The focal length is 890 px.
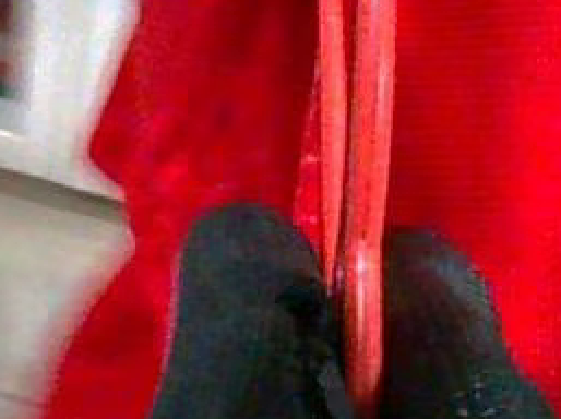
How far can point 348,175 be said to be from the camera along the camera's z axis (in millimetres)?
80

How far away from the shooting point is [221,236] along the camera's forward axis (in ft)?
0.262

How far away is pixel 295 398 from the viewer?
0.211 feet

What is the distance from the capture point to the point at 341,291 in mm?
76

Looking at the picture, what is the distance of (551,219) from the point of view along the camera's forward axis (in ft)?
0.364

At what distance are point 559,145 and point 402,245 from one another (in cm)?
3.4

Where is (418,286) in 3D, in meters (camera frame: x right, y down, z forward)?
(0.012, 0.007, 0.077)

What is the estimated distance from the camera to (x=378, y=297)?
0.076 meters

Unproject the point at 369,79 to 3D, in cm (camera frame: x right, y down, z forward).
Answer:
(0.8, -1.2, 7.9)

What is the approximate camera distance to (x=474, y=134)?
0.368 feet

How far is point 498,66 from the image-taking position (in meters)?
0.109

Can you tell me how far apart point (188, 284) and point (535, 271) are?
54 mm

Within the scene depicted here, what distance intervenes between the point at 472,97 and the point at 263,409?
2.44 inches

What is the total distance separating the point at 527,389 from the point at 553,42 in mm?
53

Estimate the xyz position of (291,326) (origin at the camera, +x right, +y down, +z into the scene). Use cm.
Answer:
(0.1, 0.9, 6.9)

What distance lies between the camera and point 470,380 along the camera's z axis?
6.8 centimetres
